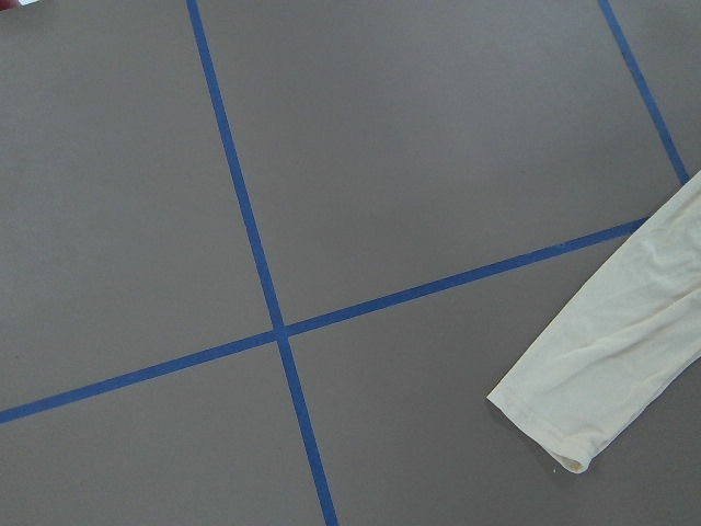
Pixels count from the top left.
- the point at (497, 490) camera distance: 0.42 metres.
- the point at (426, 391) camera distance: 0.44 metres.
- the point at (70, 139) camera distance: 0.48 metres.
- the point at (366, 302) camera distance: 0.45 metres.
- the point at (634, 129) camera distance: 0.49 metres.
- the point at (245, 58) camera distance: 0.50 metres.
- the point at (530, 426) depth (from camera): 0.42 metres.
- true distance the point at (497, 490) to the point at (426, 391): 0.10 metres.
